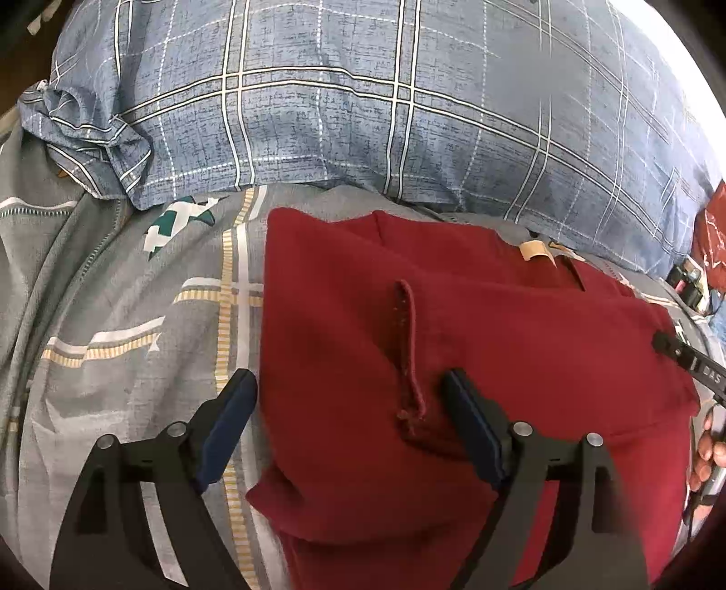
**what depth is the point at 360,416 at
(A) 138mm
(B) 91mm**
B

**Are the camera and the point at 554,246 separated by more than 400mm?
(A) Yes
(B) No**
B

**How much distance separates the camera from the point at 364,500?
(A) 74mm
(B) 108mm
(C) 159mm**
A

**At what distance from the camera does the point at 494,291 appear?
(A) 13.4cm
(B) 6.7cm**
A

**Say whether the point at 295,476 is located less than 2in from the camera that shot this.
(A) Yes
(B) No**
B

